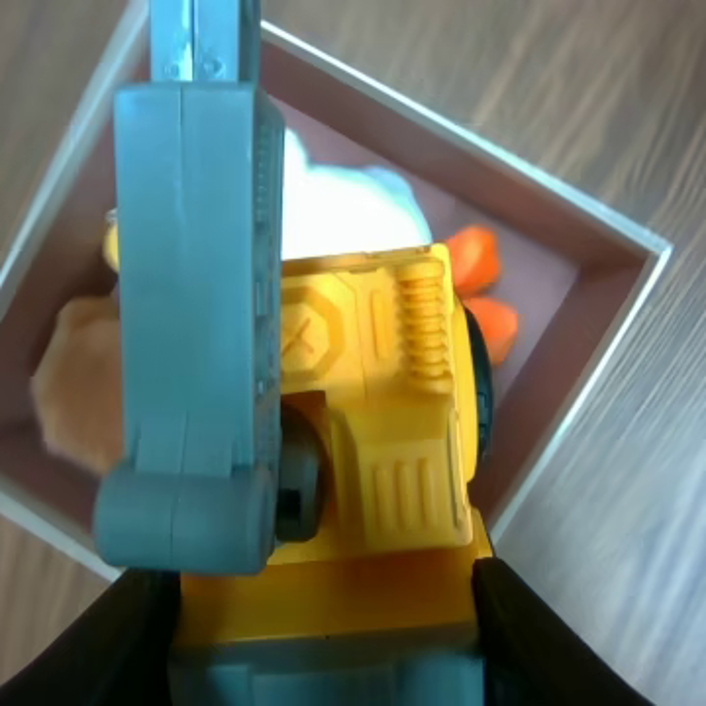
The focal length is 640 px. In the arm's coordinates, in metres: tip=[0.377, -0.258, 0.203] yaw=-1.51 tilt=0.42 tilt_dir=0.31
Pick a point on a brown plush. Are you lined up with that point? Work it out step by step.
Brown plush: at (79, 369)
Where the gripper would land: (327, 580)
Offset right in the image: about -0.104 m
Offset up in the image: about 0.020 m
Image right, in the arm's axes = (cos(yaw), sin(yaw)) = (cos(-1.51), sin(-1.51)) = (0.061, -0.998)
Image up, in the arm's axes = (-sin(yaw), cos(yaw)) = (0.998, 0.061)
Move = offset right * image right + offset up * image up = -0.104 * (0.061, -0.998) + 0.020 * (0.998, 0.061) = (0.014, 0.105) m
New position = tip + move = (0.377, -0.258) + (0.014, 0.105) = (0.391, -0.153) m
Distance to move = sqrt(0.014^2 + 0.105^2) = 0.106 m
Lined up (within 0.02 m)? 0.106 >= 0.02, so no
